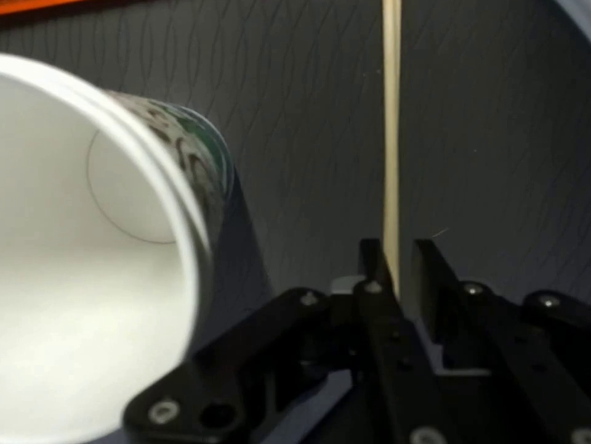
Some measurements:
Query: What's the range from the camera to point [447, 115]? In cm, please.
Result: 19.8 cm
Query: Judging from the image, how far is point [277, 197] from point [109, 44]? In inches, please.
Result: 3.8 in
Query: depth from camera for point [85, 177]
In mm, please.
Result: 185 mm
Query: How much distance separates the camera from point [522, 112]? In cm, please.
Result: 19.6 cm
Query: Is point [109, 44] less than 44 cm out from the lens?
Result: yes
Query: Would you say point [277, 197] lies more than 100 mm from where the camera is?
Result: yes
